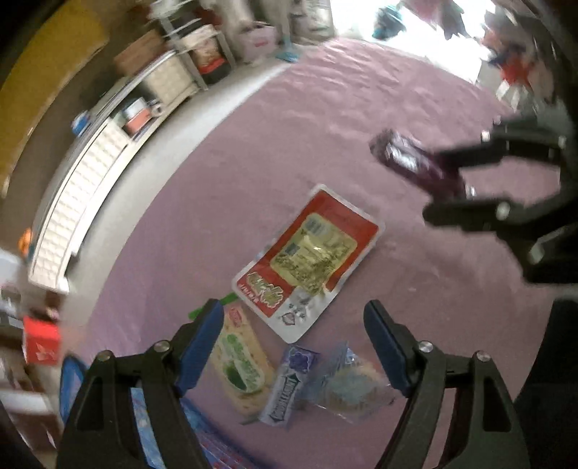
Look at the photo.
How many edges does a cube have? A cube has twelve edges.
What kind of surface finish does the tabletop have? Plain mauve, without a bold pattern
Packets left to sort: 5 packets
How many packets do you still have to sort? 5 packets
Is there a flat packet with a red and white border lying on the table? Yes, a packet with a red and white border is lying on the table.
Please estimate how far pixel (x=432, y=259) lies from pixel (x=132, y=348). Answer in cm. 37.5 cm
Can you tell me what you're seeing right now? I see several small wrapped packets on a mauve tabletop in front of my black gripper fingers, with another black robot arm on the right and a blurry, cluttered room behind.
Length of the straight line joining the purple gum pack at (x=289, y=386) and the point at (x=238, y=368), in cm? 5.3 cm
